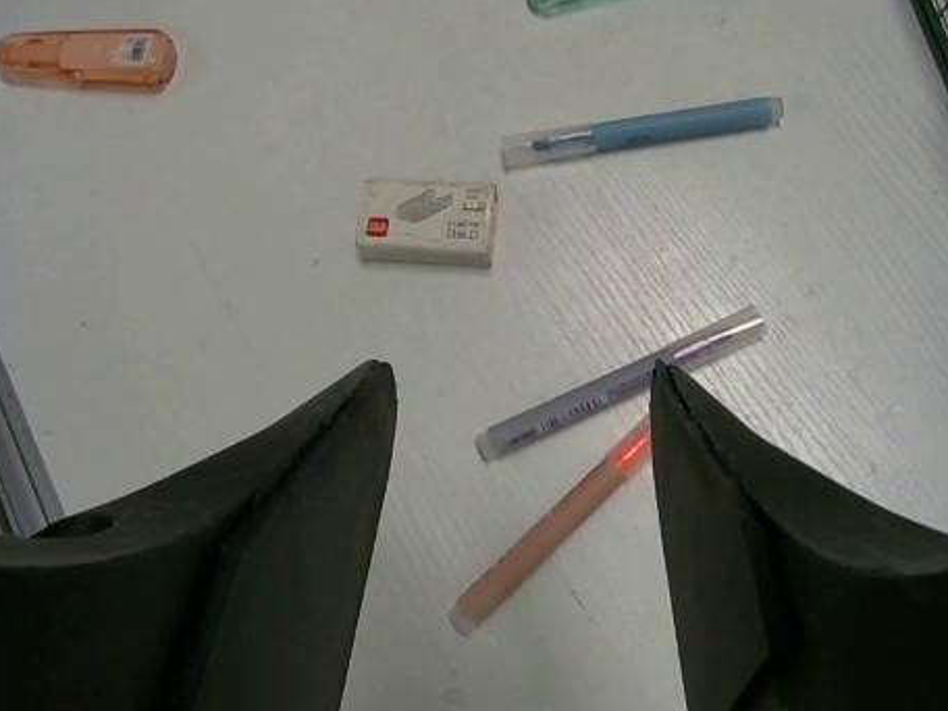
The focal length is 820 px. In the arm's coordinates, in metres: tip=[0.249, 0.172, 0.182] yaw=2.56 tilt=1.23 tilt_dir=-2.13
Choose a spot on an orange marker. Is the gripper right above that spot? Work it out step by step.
Orange marker: at (104, 61)
Where the gripper would land: (562, 484)
Gap right in the picture ≈ -0.208 m
Gap up in the picture ≈ 0.185 m
Picture right, in the arm's axes = (cos(yaw), sin(yaw)) = (cos(2.56), sin(2.56)) = (-0.836, 0.549)
Picture up, in the arm's axes = (-sin(yaw), cos(yaw)) = (-0.549, -0.836)
Move = gap right × picture right + gap up × picture up = -0.208 × (-0.836, 0.549) + 0.185 × (-0.549, -0.836) = (0.072, -0.269) m
Target = tip + move = (0.249, 0.172) + (0.072, -0.269) = (0.321, -0.097) m
Length of the move = √(0.072² + (-0.269)²) = 0.278 m
Lined up (within 0.02 m)? 0.278 ≥ 0.02, so no
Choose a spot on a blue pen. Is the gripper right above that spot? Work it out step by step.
Blue pen: at (736, 115)
Where the gripper would land: (562, 484)
Gap right in the picture ≈ 0.073 m
Gap up in the picture ≈ 0.151 m
Picture right, in the arm's axes = (cos(yaw), sin(yaw)) = (cos(2.56), sin(2.56)) = (-0.836, 0.549)
Picture up, in the arm's axes = (-sin(yaw), cos(yaw)) = (-0.549, -0.836)
Move = gap right × picture right + gap up × picture up = 0.073 × (-0.836, 0.549) + 0.151 × (-0.549, -0.836) = (-0.144, -0.086) m
Target = tip + move = (0.249, 0.172) + (-0.144, -0.086) = (0.105, 0.086) m
Length of the move = √((-0.144)² + (-0.086)²) = 0.168 m
Lined up (within 0.02 m)? 0.168 ≥ 0.02, so no
